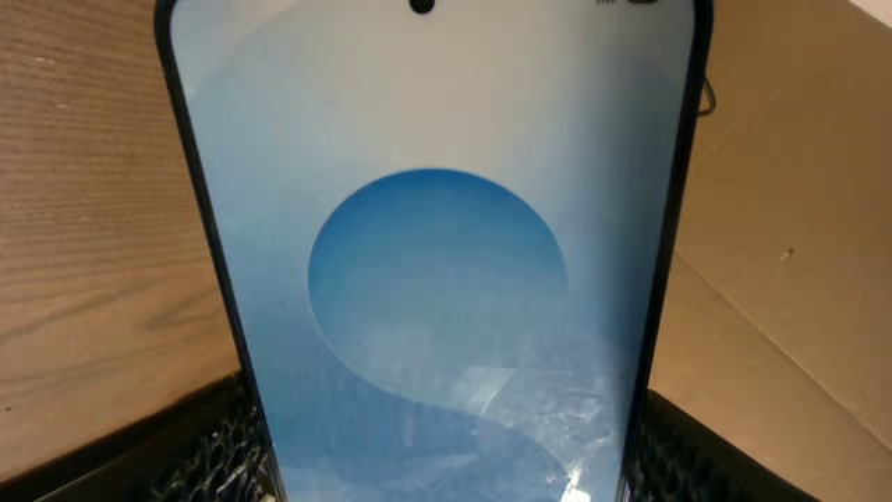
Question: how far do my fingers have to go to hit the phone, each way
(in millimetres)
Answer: 1 millimeter left, 56 millimeters up and 1 millimeter forward

